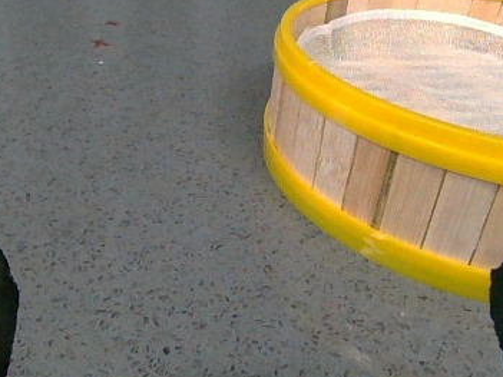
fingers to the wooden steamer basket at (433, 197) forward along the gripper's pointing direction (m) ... 0.097
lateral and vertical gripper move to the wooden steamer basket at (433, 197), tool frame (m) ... 0.078 to the right, then 0.045 down
